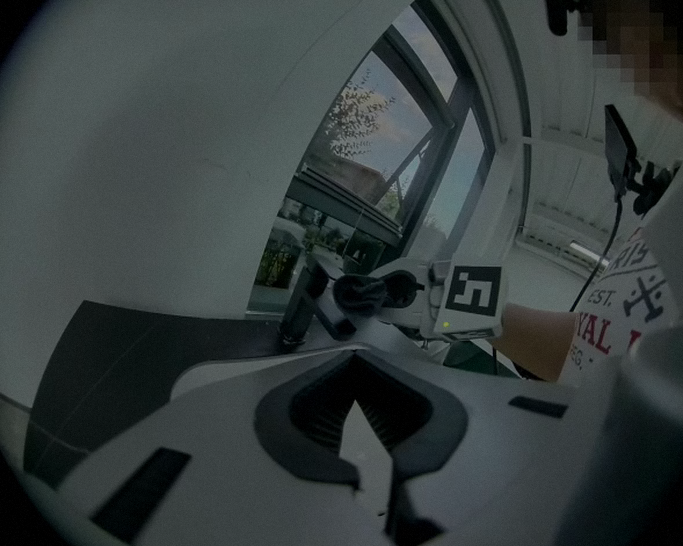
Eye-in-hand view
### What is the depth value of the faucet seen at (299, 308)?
Roughly 328 millimeters

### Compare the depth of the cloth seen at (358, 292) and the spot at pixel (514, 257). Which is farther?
The spot at pixel (514, 257)

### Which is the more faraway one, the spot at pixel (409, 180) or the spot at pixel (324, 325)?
The spot at pixel (409, 180)

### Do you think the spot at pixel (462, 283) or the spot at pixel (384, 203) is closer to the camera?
The spot at pixel (462, 283)

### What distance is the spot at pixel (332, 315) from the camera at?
Roughly 274 millimeters

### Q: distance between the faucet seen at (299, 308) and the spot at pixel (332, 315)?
Roughly 84 millimeters

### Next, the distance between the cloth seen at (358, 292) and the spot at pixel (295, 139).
Roughly 287 millimeters

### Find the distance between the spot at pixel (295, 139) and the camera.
Roughly 262 millimeters

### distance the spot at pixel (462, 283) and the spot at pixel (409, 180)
Roughly 962 millimeters

